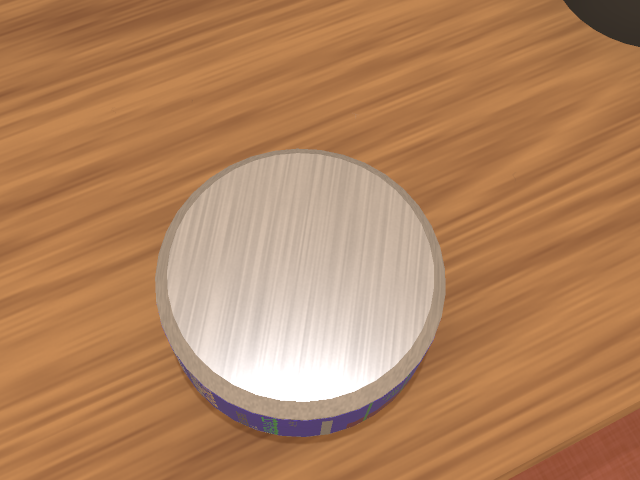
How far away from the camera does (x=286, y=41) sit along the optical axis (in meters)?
0.295

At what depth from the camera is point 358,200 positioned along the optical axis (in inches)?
8.95

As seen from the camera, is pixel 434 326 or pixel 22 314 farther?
pixel 22 314

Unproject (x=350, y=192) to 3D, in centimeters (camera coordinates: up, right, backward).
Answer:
(1.4, 0.9, -22.8)

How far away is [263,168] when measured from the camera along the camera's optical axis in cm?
23.1

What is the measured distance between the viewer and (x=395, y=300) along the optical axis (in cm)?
21.4

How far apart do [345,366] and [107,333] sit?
85 millimetres

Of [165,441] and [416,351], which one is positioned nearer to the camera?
[416,351]

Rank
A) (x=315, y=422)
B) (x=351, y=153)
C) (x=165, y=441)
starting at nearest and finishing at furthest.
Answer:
(x=315, y=422)
(x=165, y=441)
(x=351, y=153)

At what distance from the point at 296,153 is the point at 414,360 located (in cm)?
7.3

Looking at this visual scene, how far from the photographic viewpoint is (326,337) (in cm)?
20.9

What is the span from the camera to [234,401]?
0.205m

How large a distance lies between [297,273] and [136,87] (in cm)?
11.3

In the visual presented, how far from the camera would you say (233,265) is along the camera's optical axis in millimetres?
217

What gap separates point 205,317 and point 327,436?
0.185ft

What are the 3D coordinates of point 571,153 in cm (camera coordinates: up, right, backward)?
(3.2, 9.2, -27.7)

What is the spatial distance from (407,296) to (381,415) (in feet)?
0.145

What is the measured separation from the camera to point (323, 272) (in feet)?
0.713

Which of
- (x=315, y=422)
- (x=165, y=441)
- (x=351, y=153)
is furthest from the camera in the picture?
(x=351, y=153)

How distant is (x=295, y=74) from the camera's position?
288 mm

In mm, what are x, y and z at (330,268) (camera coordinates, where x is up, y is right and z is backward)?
(-8, 3, -218)

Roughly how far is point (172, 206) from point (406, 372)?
0.105m
